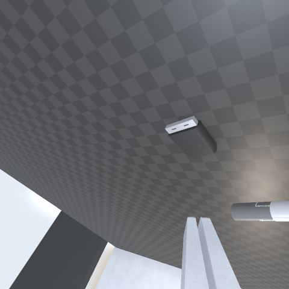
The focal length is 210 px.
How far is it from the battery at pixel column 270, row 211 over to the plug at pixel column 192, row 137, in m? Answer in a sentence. Taking depth into account, the battery at pixel column 270, row 211 and the plug at pixel column 192, row 137 are 0.109 m apart.
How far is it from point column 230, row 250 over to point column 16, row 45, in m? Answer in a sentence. Taking depth into account, point column 230, row 250 and point column 16, row 45 are 0.408 m apart.
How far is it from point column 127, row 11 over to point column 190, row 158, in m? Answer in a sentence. Taking depth into account, point column 127, row 11 and point column 190, row 158 are 0.134 m apart.
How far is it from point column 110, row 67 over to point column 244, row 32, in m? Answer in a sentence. Taking depth into account, point column 110, row 67 and point column 244, row 32 are 0.093 m apart.
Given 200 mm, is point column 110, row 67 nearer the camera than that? yes
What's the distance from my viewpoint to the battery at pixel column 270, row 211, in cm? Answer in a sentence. The battery at pixel column 270, row 211 is at a depth of 19.3 cm.
